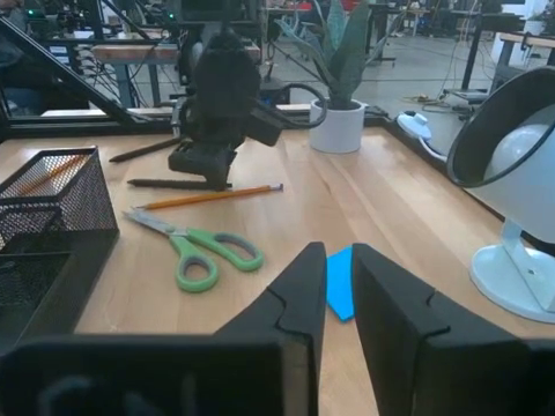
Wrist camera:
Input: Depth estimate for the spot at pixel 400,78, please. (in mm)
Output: 3679 mm
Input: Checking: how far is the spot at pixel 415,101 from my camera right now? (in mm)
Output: 3472 mm
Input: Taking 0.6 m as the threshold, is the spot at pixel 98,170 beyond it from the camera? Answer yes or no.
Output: no
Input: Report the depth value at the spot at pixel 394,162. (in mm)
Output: 611 mm
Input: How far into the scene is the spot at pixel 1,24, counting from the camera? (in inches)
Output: 23.8 in
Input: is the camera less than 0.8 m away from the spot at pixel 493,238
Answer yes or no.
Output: yes
